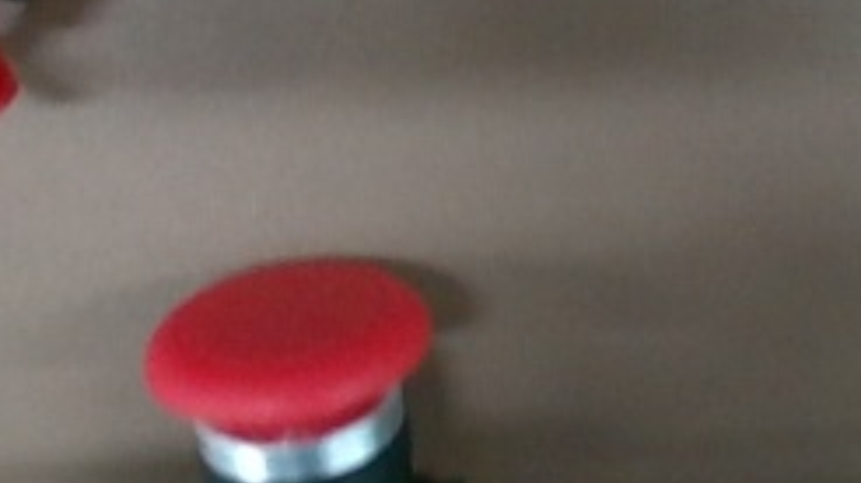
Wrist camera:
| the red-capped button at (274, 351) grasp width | 0.038 meters. |
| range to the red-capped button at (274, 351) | 0.181 meters. |
